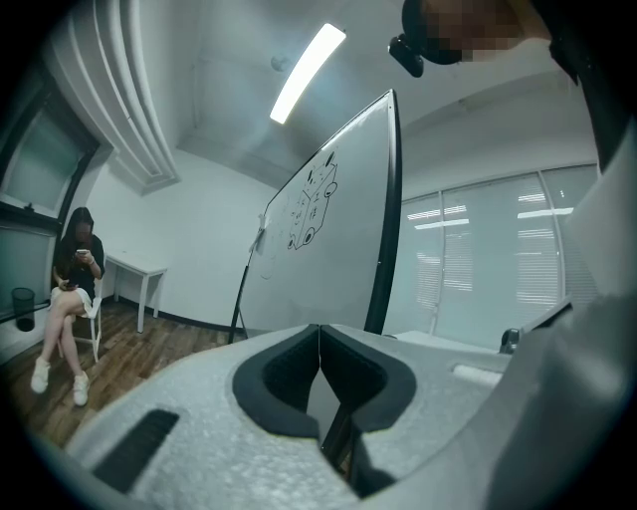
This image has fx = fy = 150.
- camera distance difference point x=225, y=193 vs point x=407, y=240 (metres): 0.40
- camera distance difference point x=219, y=208 vs point x=451, y=276 (metres): 0.84
- point x=225, y=284 depth (from camera) (metres): 2.07
- depth at point x=442, y=152 (metres): 1.48
- point x=218, y=258 camera distance (metres): 2.03
- point x=225, y=284–point x=442, y=152 distance (metres): 3.68
